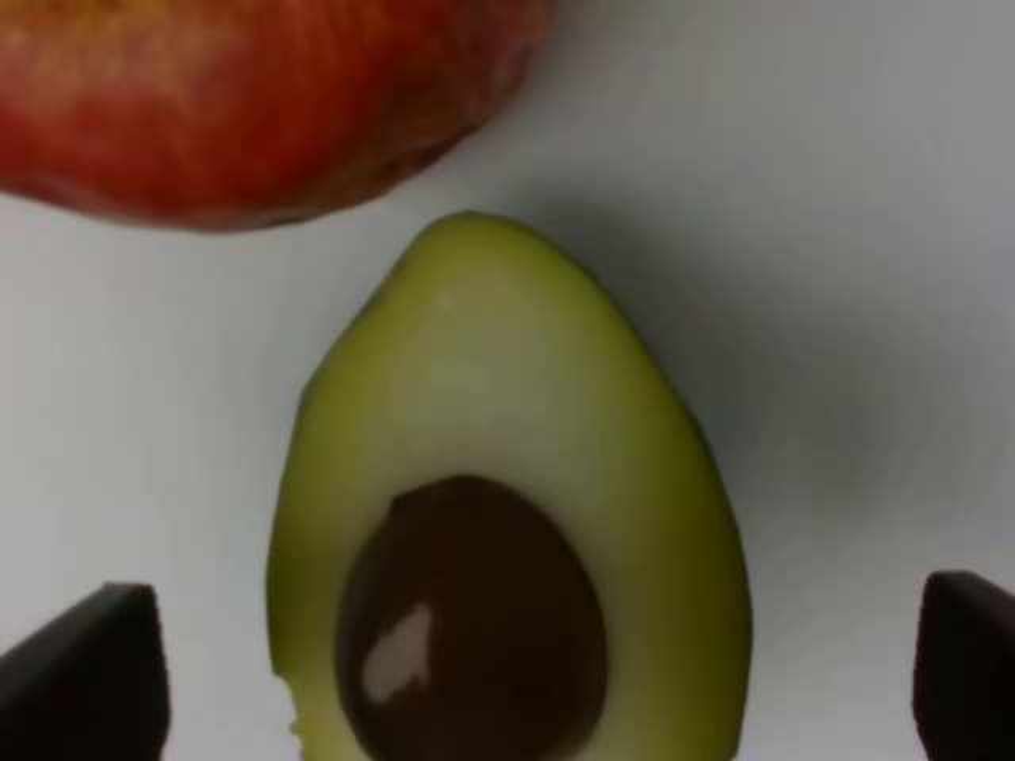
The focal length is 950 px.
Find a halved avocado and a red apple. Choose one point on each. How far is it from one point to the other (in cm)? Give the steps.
Halved avocado: at (509, 574), depth ≈ 11.3 cm
Red apple: at (202, 114), depth ≈ 7.8 cm
Offset across the image ≈ 5.1 cm
Depth offset = 11.3 − 7.8 = 3.5 cm
Distance = √(offset across the image² + depth offset²) = √(5.1² + 3.5²) = 6.2 cm
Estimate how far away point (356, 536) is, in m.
0.13
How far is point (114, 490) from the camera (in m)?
0.17
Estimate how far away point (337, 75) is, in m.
0.08
